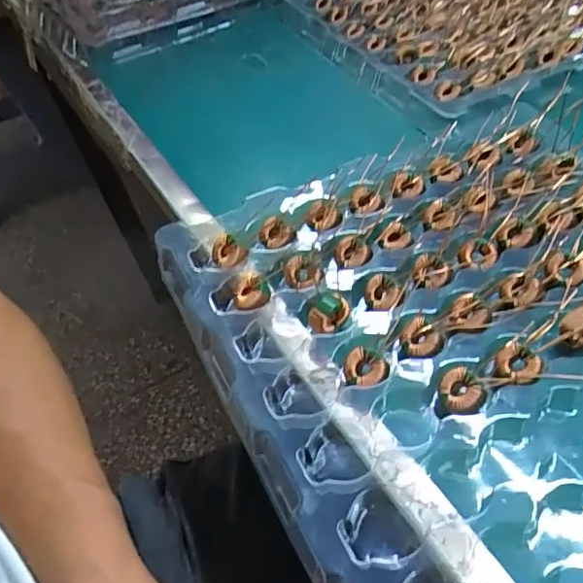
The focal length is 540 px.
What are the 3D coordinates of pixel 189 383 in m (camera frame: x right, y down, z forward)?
(-0.211, 0.197, 1.162)

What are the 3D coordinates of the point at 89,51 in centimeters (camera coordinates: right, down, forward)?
(-18.8, -22.4, 55.3)

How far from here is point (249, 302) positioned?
0.989 feet

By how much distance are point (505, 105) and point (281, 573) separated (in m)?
0.402

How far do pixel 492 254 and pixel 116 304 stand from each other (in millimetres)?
1174

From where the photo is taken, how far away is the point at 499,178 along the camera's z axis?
35.5 centimetres

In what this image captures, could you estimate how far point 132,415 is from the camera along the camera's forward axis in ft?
3.848

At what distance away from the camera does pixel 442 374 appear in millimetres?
258

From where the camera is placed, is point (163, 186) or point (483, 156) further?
point (163, 186)

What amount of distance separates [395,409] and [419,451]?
0.024m

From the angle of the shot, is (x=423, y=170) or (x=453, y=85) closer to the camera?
(x=423, y=170)

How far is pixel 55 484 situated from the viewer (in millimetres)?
295

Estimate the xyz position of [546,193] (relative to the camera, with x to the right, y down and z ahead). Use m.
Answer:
(0.161, -0.061, 0.335)

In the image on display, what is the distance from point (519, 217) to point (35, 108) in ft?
4.756

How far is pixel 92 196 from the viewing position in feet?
5.448

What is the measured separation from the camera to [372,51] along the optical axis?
1.721 ft

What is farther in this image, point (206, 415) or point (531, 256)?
point (206, 415)

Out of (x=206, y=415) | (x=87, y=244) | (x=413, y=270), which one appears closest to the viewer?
(x=413, y=270)

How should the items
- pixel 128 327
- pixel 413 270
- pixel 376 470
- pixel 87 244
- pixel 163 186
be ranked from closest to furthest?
pixel 376 470
pixel 413 270
pixel 163 186
pixel 128 327
pixel 87 244

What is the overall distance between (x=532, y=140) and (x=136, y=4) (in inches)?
15.96

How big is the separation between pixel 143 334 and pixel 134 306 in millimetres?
84

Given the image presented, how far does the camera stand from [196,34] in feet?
1.973

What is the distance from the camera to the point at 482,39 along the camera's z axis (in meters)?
0.485
